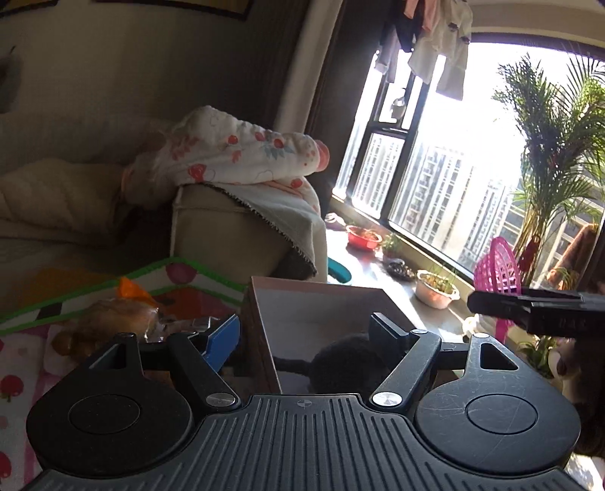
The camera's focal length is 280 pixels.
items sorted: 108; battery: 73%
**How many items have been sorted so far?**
So far, 108 items have been sorted.

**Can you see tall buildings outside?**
Yes, several high-rise buildings are visible through the window.

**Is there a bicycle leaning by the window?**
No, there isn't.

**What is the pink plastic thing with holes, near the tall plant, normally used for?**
Holding or carrying small things.

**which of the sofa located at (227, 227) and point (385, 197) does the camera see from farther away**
point (385, 197)

